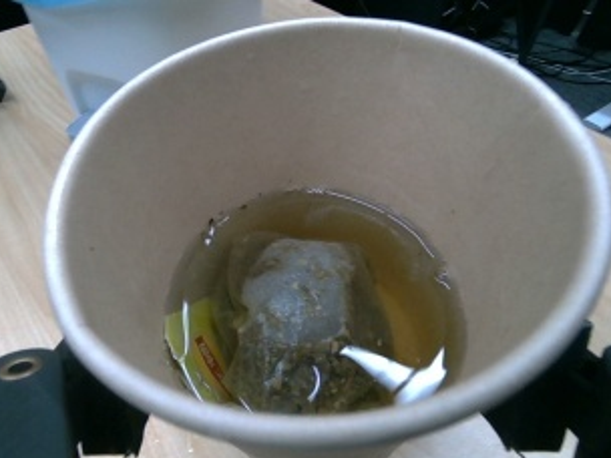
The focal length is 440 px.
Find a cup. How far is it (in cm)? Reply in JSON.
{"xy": [372, 109], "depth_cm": 10.3}
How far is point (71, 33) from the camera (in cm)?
32.2
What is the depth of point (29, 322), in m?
0.290
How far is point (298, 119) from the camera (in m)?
0.112
